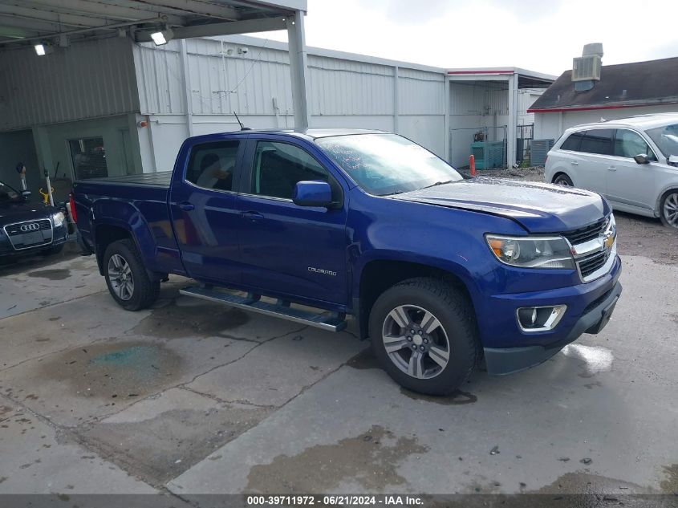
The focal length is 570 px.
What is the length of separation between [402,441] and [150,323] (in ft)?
11.7

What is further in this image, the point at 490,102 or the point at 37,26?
the point at 490,102

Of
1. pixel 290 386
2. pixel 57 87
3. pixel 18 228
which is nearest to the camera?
pixel 290 386

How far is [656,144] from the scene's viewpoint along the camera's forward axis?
9.59 meters

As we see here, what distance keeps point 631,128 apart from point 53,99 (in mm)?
12439

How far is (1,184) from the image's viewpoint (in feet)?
33.6

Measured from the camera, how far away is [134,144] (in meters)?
11.8

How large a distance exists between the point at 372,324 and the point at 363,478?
1.32 meters

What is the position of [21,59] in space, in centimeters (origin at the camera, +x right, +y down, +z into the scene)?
(-765, -468, 1370)

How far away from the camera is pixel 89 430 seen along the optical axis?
3.96m

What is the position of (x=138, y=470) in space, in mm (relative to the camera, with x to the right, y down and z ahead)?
(-1216, 1313, 3449)

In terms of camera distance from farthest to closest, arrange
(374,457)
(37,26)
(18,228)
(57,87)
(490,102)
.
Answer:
(490,102) > (57,87) > (37,26) > (18,228) > (374,457)

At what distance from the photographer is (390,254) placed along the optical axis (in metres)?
4.09

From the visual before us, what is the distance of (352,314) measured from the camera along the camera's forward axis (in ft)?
14.8

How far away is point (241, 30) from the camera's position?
10.1m

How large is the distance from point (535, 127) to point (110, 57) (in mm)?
18579

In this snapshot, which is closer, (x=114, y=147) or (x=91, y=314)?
(x=91, y=314)

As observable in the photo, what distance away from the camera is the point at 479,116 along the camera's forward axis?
26406 millimetres

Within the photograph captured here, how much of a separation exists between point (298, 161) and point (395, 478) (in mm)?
2690

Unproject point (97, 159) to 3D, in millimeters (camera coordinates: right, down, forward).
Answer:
(-5604, -2197, 13203)

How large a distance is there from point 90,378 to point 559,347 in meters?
3.76

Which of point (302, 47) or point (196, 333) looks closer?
point (196, 333)

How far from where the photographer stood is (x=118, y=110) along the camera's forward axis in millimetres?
12008
